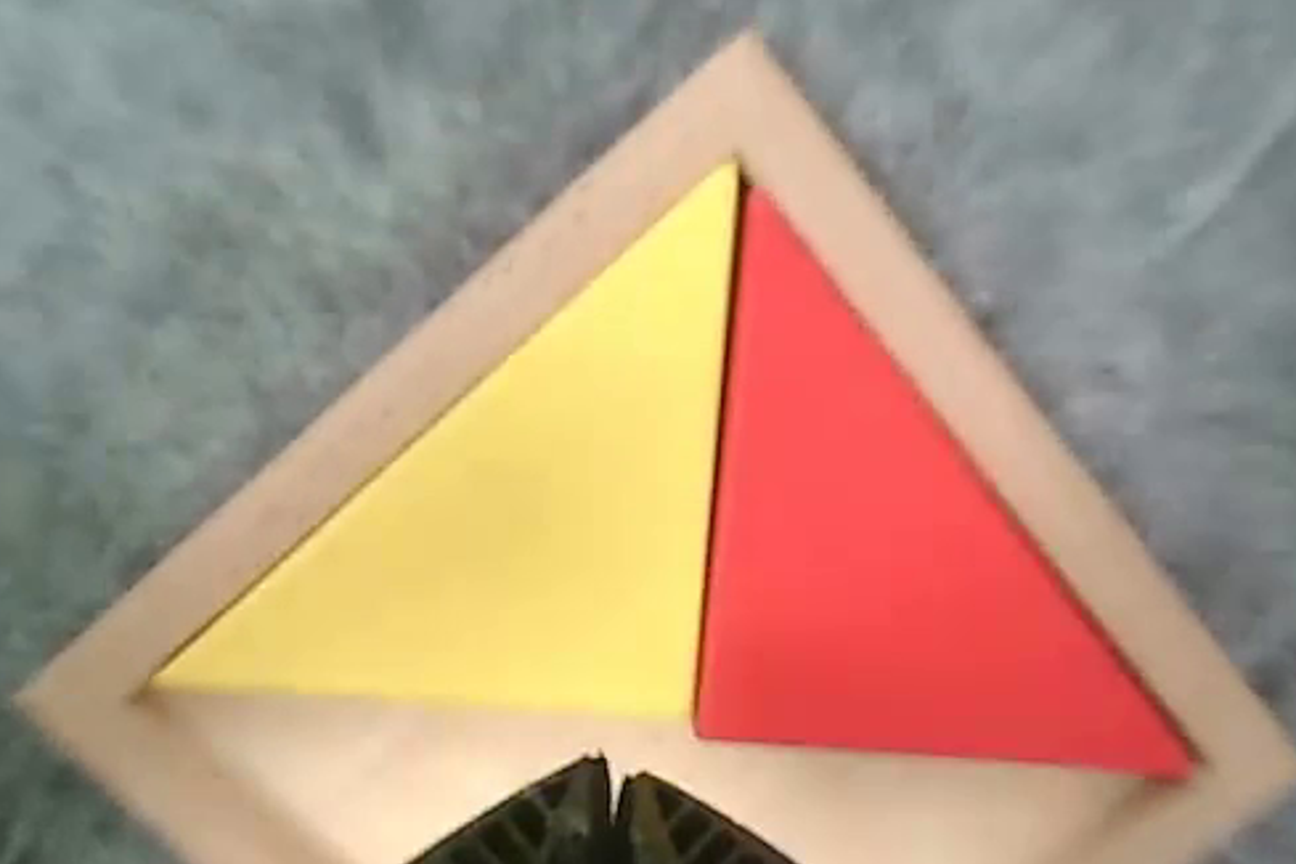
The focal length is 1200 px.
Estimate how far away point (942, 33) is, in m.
0.15
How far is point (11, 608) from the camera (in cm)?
15.8
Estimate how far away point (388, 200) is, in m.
0.15
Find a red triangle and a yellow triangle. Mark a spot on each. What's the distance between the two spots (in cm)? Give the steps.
Red triangle: at (886, 610), depth ≈ 15.4 cm
Yellow triangle: at (515, 568), depth ≈ 15.2 cm
Gap across the image ≈ 4.8 cm
Depth gap = 15.4 - 15.2 = 0.2 cm
Total distance = √(gap across the image² + depth gap²) = √(4.8² + 0.2²) = 4.8 cm
